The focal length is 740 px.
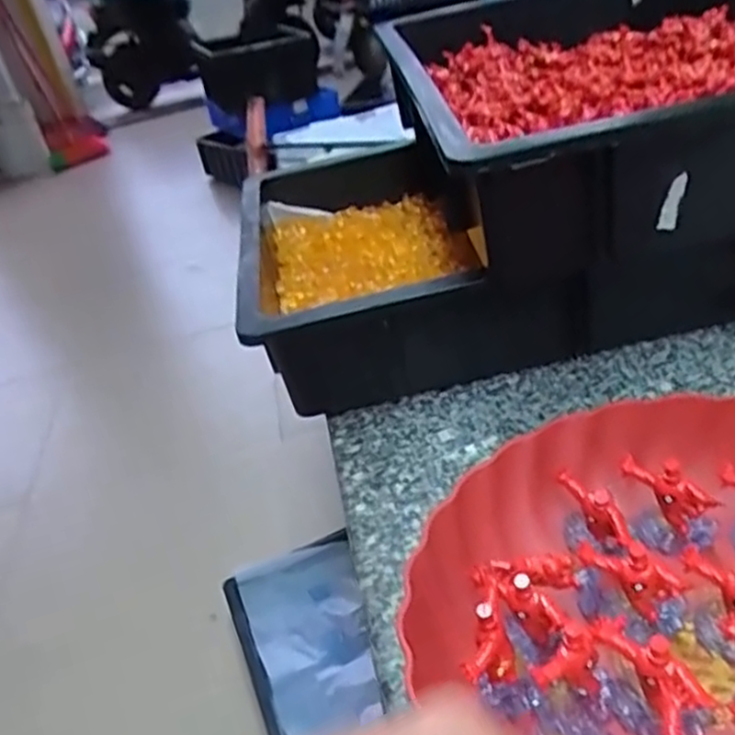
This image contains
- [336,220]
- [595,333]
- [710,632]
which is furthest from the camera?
[336,220]

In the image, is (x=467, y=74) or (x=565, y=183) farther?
(x=467, y=74)

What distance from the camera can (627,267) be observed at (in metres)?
0.460

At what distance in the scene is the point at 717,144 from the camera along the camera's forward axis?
405 millimetres

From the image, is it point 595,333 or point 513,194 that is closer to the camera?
point 513,194

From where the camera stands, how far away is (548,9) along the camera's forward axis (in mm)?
752

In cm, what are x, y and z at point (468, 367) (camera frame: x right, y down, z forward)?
(7.2, 0.0, 53.0)

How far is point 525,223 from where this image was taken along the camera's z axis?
1.409 feet

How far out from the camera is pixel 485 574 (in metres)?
0.336

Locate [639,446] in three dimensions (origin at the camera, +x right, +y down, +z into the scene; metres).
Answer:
(0.150, 0.043, 0.406)

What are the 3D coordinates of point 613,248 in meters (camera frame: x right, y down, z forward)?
(0.148, -0.072, 0.446)

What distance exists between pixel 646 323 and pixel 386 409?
194 millimetres

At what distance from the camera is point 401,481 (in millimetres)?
468

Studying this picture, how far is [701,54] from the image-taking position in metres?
0.603

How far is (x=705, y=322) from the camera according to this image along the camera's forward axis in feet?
1.753

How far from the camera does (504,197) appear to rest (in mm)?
408

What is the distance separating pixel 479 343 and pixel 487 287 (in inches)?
1.98

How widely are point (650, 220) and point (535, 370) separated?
0.140m

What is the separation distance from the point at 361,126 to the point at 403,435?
73.2 centimetres

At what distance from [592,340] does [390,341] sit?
14.5cm

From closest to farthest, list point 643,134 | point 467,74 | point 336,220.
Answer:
point 643,134, point 467,74, point 336,220

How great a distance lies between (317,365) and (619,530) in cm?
22.4
